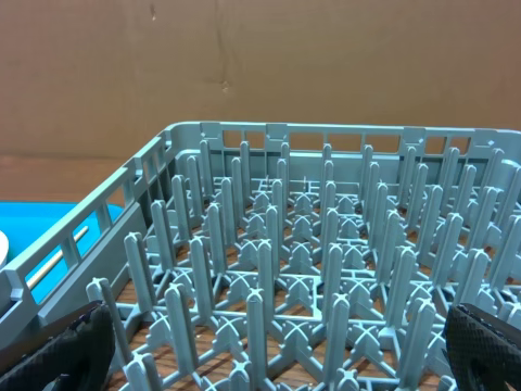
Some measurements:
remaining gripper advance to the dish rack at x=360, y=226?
29.9 centimetres.
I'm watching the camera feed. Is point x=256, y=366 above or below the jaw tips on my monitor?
In the image, point x=256, y=366 is below the jaw tips.
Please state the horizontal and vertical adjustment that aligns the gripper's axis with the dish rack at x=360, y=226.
Go 9.6 centimetres right and 14.0 centimetres down.
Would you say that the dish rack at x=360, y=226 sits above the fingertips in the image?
Yes.
